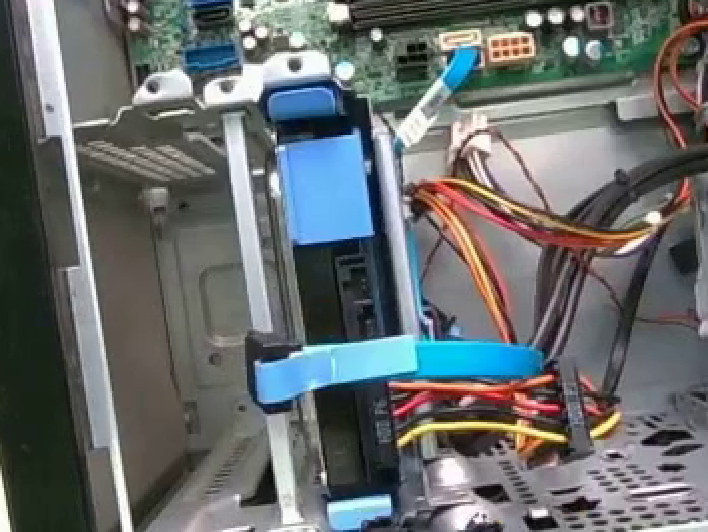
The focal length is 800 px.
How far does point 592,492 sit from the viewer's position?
261mm

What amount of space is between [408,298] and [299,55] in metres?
0.070

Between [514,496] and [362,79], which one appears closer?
[514,496]

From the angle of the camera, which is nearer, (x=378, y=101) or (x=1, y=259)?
(x=1, y=259)

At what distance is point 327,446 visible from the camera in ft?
0.693

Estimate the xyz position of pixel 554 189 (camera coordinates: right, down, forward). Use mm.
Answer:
(92, -35, 360)

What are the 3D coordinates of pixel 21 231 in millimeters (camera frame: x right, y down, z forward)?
(-79, -8, 191)

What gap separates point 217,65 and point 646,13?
19.0cm

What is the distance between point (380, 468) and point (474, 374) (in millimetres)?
38

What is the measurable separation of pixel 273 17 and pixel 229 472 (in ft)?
0.635

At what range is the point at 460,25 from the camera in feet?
1.139

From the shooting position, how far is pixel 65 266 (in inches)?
7.75

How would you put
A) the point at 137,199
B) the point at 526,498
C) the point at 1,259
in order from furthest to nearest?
the point at 137,199
the point at 526,498
the point at 1,259

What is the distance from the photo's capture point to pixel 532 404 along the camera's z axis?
0.649 feet

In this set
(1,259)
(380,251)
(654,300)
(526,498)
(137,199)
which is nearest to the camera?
(1,259)

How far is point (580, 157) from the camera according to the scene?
359 mm

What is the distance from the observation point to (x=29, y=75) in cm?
19.4

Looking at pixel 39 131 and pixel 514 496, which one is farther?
pixel 514 496

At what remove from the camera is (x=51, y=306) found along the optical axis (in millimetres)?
191

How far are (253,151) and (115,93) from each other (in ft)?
0.446

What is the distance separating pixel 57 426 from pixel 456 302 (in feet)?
0.685

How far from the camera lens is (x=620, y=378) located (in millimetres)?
362

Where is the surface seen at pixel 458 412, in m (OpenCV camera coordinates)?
(0.027, 0.037, 0.201)
